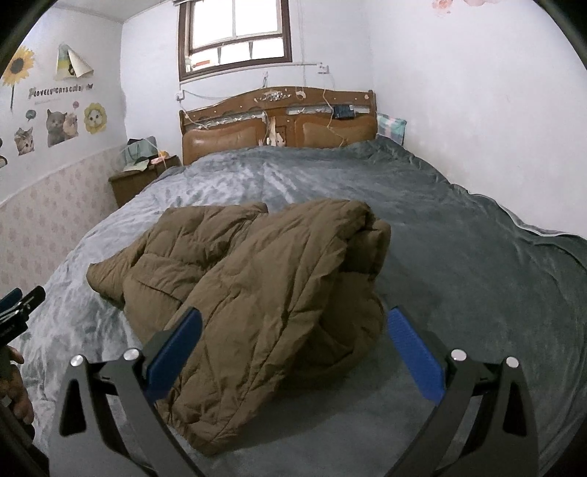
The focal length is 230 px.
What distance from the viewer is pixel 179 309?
0.257m

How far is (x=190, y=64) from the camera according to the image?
1.436 metres

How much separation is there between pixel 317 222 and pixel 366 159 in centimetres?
122.8

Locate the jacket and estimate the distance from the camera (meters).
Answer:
(264, 286), 0.236 meters

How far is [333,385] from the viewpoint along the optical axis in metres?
0.259

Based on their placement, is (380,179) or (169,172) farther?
(169,172)

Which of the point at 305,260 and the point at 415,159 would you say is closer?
the point at 305,260

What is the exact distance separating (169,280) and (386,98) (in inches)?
74.29

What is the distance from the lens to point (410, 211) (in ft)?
2.318

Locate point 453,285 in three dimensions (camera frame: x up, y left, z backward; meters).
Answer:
(-0.090, -0.340, -0.399)

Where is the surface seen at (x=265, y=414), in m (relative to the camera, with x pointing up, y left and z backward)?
(-0.215, 0.038, -0.225)

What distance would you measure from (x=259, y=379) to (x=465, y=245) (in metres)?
0.619

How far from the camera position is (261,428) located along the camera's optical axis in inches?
8.17

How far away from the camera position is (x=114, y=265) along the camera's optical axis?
0.377m

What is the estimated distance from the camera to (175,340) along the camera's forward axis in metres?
0.079

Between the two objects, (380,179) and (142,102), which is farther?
(142,102)

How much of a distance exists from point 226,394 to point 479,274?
56.3 centimetres

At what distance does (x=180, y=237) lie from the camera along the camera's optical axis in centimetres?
36.8
